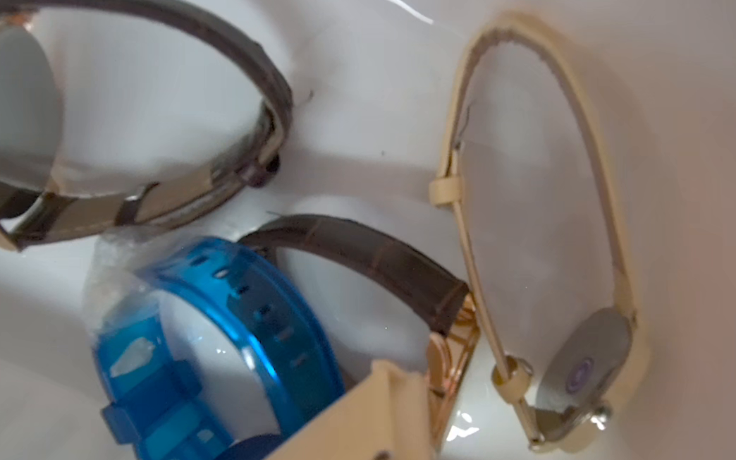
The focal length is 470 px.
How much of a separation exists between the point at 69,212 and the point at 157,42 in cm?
4.3

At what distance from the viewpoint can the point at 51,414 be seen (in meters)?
0.148

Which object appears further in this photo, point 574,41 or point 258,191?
point 258,191

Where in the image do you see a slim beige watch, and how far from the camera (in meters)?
(552, 228), 0.119 meters

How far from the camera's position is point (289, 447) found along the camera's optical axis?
0.079 metres

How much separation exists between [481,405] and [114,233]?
0.344 ft

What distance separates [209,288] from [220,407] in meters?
0.057

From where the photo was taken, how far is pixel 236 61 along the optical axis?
0.374ft

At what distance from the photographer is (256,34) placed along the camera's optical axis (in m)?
0.122

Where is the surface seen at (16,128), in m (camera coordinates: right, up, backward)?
(-0.077, 0.020, -0.121)

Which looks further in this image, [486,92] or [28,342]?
[28,342]

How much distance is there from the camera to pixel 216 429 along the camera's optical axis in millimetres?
145

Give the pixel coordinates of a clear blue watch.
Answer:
[215,367]

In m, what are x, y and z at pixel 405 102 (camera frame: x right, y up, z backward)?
(0.010, 0.028, -0.119)

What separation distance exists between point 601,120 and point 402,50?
0.051 meters

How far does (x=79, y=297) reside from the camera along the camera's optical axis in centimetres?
14.8

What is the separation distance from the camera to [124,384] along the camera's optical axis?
5.27 inches

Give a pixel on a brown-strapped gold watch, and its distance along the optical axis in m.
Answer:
(361, 250), 0.108 m

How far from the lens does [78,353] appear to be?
15.2 centimetres

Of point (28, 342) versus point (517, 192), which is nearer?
point (517, 192)
